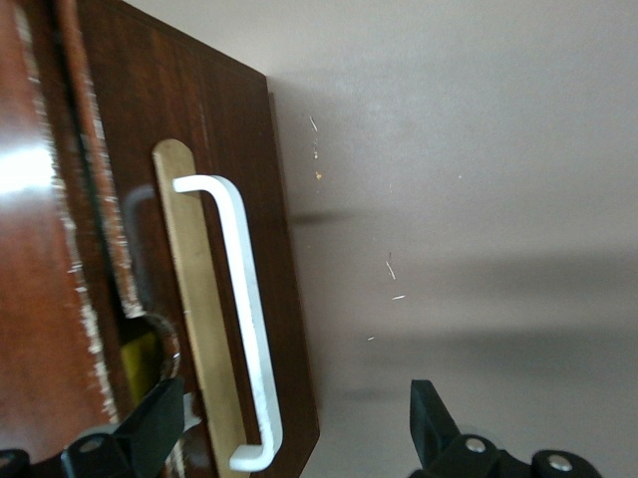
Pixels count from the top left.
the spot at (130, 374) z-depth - 17.4 centimetres
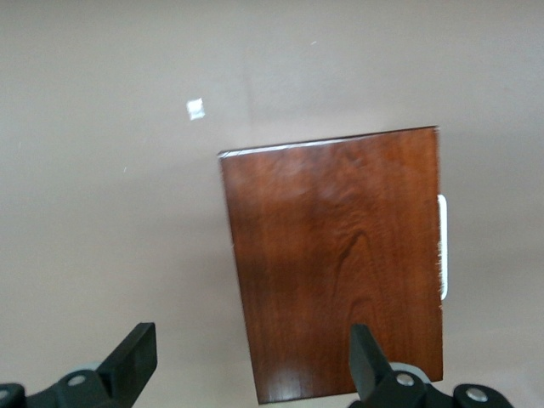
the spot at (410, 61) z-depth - 56.3 centimetres
